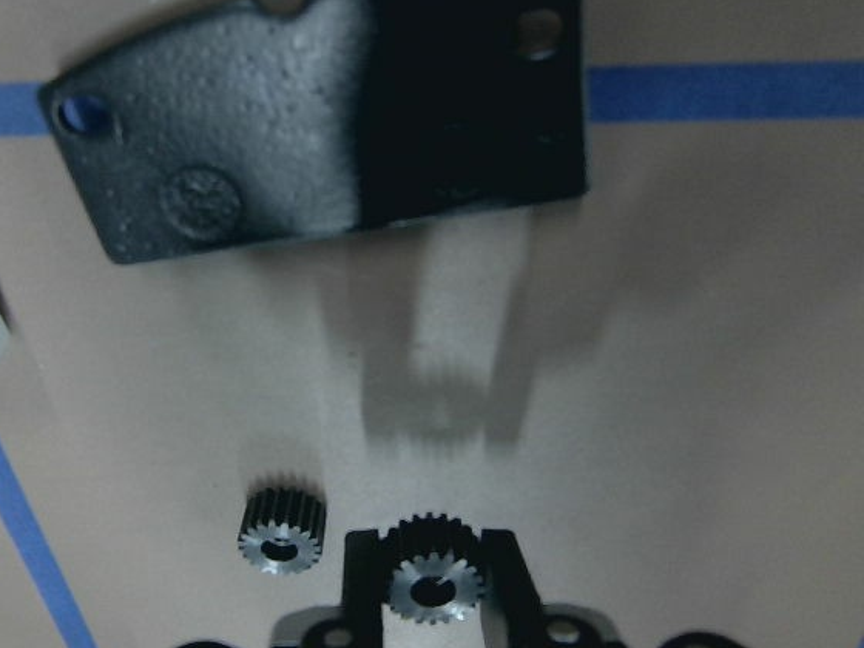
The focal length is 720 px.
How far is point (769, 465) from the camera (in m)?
0.171
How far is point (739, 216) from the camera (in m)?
0.136
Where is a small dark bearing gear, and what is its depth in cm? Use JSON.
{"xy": [432, 587], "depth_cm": 14.9}
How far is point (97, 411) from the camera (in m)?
0.171
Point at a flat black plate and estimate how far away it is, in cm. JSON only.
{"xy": [341, 116], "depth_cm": 11.8}
